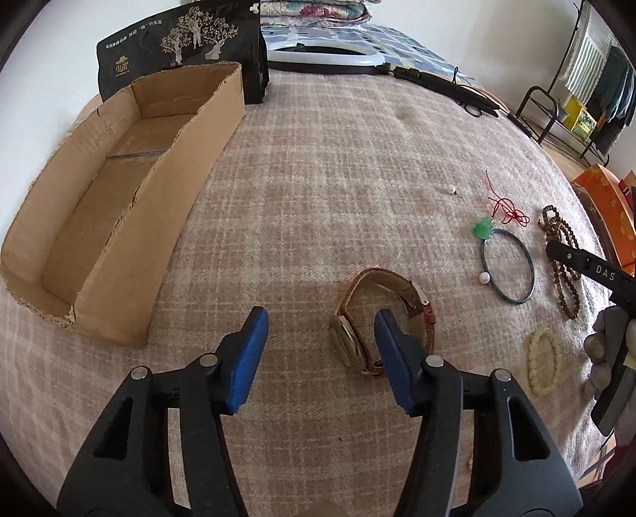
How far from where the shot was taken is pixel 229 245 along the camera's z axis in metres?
0.156

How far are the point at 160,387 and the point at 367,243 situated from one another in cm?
14.5

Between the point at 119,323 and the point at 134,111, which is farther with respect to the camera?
the point at 134,111

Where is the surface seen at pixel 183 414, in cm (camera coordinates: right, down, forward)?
(-3.7, 4.5, 4.9)

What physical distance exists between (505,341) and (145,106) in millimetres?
455

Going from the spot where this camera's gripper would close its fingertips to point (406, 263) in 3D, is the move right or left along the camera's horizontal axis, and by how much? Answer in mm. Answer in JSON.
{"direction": "right", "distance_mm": 60}

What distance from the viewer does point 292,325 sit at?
0.134 metres

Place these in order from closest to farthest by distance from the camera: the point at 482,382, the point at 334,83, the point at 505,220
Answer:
the point at 482,382 → the point at 505,220 → the point at 334,83

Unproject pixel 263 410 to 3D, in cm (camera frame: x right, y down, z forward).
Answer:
(-2.9, 8.4, 10.8)

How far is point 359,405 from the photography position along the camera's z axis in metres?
0.113

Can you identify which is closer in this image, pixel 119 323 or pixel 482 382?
pixel 482 382

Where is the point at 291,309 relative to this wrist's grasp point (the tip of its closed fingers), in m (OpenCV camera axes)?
(-0.015, -0.002, 0.008)

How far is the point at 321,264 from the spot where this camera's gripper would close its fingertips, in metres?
0.036

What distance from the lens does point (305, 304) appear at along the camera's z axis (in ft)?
0.461

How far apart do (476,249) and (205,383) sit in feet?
0.656

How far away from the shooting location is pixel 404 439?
0.102 meters

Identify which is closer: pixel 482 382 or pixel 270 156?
pixel 482 382

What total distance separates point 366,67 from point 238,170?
31.0cm

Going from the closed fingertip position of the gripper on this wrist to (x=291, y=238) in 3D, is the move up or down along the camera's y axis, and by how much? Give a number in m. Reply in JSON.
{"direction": "up", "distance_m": 0.044}

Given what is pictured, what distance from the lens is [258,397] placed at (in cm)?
11.2

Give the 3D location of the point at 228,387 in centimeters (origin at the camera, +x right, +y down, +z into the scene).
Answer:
(-2.9, 4.3, 6.5)

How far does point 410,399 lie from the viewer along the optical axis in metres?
0.064

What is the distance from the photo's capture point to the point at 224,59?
20.0cm

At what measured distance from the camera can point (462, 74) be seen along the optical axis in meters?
0.529

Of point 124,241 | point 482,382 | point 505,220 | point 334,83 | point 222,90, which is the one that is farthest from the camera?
point 334,83

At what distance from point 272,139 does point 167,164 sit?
0.419 ft

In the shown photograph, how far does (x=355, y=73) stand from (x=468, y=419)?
459mm
